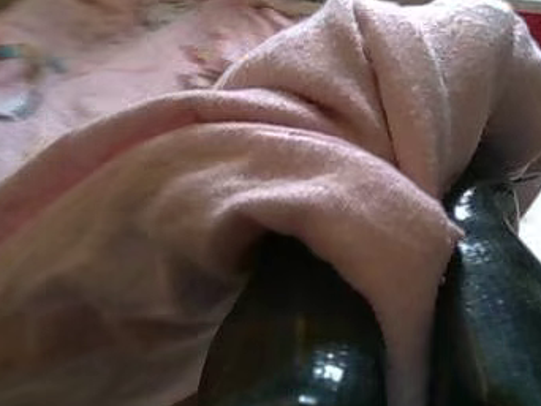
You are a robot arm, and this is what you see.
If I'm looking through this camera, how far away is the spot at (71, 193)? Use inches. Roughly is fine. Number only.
4
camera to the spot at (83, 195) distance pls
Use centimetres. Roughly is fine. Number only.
9
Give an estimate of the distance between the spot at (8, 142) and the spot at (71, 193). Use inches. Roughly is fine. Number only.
31
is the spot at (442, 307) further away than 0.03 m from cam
yes
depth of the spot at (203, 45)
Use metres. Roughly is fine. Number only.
1.02
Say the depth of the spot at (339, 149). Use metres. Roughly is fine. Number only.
0.07
